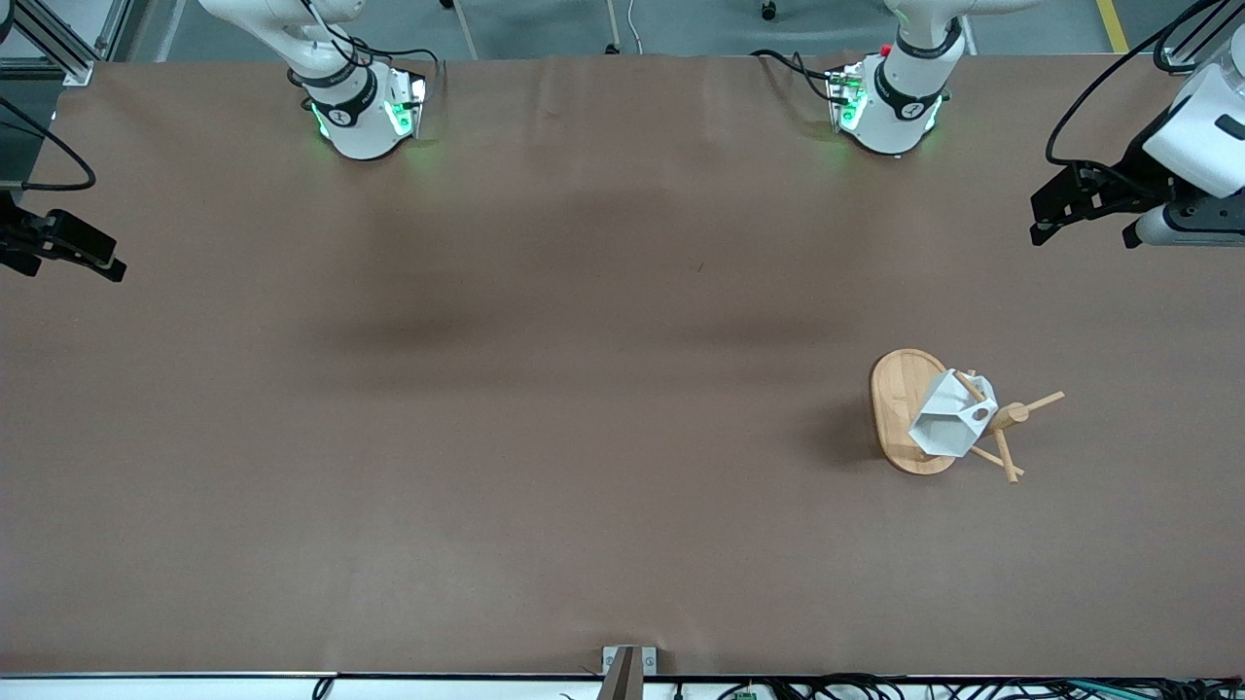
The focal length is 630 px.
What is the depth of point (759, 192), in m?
1.261
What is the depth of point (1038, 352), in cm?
113.3
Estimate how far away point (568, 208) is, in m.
1.245
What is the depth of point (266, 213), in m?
1.263
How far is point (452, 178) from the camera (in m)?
1.282
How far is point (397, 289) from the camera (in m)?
1.202
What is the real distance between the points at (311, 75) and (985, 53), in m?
1.359
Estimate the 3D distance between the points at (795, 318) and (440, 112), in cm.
85.0
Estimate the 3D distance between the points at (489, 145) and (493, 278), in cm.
30.9
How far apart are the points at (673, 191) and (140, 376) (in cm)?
103.9
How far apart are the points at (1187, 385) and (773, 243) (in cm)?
74.8
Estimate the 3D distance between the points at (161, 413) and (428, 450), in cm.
48.4
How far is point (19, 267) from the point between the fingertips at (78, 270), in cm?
4.9
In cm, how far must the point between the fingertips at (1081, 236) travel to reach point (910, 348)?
49.5
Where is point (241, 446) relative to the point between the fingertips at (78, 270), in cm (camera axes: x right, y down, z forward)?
-7.8, 25.2, 42.0
